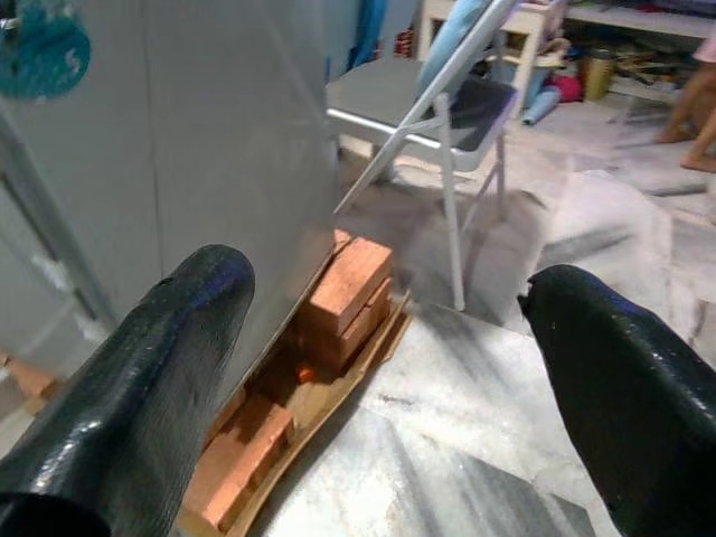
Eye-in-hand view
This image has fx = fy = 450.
From where the picture was taken, the spot at column 312, row 252 is about 0.816 meters away.
Of the pair the spot at column 60, row 111 and the spot at column 368, row 295, the one farther out is the spot at column 368, row 295.
The spot at column 373, row 484 is at a depth of 0.791 meters.
The range from the camera to the spot at column 237, row 434 is 0.781 meters.
Along the camera's viewing axis, the spot at column 493, row 506 is 0.771 meters out.
distance from the spot at column 60, row 111 to the spot at column 312, row 252 is roughly 0.514 meters
